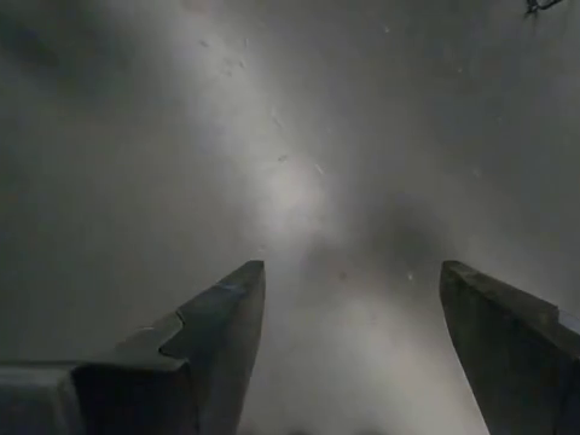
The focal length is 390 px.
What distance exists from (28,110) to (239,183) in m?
0.17

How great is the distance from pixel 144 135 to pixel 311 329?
0.588 ft

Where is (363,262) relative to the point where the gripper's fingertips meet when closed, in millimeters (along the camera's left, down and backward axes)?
(-28, 12, -150)

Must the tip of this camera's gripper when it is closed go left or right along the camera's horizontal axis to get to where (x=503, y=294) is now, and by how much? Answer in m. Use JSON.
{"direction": "right", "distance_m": 0.024}

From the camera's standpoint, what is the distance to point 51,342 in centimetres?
30.8

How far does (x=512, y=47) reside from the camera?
238mm

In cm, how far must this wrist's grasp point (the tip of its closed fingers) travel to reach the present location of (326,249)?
15.6

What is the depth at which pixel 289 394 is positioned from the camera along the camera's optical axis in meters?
0.27

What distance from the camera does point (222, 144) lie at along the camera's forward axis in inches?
10.96

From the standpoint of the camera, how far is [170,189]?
0.29m

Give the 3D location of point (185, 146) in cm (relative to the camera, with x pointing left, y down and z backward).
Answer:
(7.2, -5.0, -28.4)

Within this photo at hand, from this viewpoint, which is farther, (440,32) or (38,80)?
(38,80)

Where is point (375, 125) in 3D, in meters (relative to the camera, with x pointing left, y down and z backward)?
(-0.056, -0.061, -0.256)

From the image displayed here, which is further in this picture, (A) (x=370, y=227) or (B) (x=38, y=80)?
(B) (x=38, y=80)

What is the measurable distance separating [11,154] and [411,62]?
0.982ft

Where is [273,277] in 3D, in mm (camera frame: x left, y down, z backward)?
(10, 41, -271)

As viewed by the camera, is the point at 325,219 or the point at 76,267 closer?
the point at 325,219

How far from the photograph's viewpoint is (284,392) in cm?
27.0

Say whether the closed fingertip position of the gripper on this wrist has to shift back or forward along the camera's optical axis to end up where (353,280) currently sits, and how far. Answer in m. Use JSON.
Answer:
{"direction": "forward", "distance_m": 0.152}

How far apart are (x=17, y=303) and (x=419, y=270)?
29.6cm

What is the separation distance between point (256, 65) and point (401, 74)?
9.8cm

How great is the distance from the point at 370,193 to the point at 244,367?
186mm

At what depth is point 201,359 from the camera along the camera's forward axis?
6.5cm

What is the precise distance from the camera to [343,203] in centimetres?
26.1

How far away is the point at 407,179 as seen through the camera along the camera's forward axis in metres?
0.25
